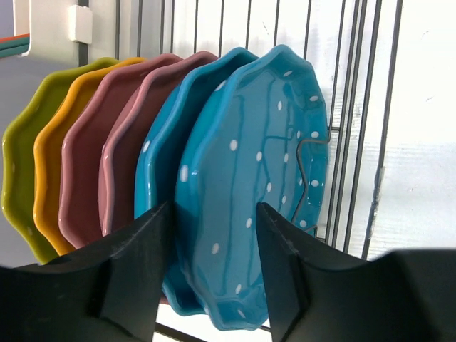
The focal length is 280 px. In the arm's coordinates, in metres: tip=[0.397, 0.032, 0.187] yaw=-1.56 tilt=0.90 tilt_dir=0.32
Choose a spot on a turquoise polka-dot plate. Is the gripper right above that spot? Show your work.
Turquoise polka-dot plate: at (239, 163)
Going straight down, the gripper lands at: (214, 207)
Gap right in the picture ≈ 0.007 m
Gap up in the picture ≈ 0.023 m
Picture right, in the arm's axes = (cos(yaw), sin(yaw)) = (cos(-1.56), sin(-1.56)) = (0.011, -1.000)
Picture up, in the arm's axes = (-sin(yaw), cos(yaw)) = (1.000, 0.011)
Move = gap right × picture right + gap up × picture up = 0.007 × (0.011, -1.000) + 0.023 × (1.000, 0.011) = (0.023, -0.007) m
New position = tip + move = (0.397, 0.032) + (0.023, -0.007) = (0.420, 0.025) m
Length of the move = √(0.023² + (-0.007)²) = 0.024 m
Lined up (within 0.02 m)? 0.024 ≥ 0.02, so no
